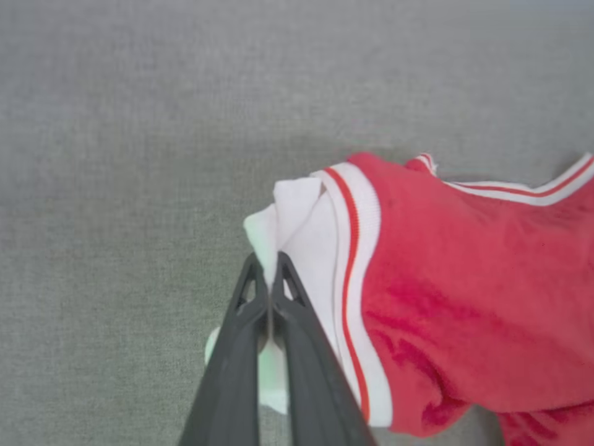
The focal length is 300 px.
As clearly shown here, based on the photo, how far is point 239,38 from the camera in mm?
217

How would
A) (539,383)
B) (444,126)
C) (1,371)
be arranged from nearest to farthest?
(1,371) → (539,383) → (444,126)

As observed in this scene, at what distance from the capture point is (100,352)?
6.76 inches

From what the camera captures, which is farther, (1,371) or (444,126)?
(444,126)

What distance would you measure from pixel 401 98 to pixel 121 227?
0.740 ft

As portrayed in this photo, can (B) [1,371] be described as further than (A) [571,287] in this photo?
No

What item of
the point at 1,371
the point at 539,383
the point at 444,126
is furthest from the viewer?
the point at 444,126

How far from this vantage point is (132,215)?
0.182 meters

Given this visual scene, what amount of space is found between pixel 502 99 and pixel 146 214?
307 millimetres

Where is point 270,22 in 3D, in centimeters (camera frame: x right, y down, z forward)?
(-2.0, -15.3, 22.6)

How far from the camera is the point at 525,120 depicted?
27.7 cm

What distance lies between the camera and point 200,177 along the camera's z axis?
0.195 meters

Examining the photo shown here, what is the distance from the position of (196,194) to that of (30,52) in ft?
0.486

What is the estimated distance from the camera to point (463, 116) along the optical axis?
0.259m

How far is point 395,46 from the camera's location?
253mm

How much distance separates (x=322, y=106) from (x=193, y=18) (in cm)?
11.4

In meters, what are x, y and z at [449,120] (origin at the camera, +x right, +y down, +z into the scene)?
(0.124, -0.083, 0.255)

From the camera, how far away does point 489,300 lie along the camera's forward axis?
198 mm

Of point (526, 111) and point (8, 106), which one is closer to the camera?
point (8, 106)

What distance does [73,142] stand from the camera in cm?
17.8

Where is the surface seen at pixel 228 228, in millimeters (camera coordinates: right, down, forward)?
(-45, 4, 195)

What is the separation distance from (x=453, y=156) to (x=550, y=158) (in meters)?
0.103

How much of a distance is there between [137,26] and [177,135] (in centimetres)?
8.7
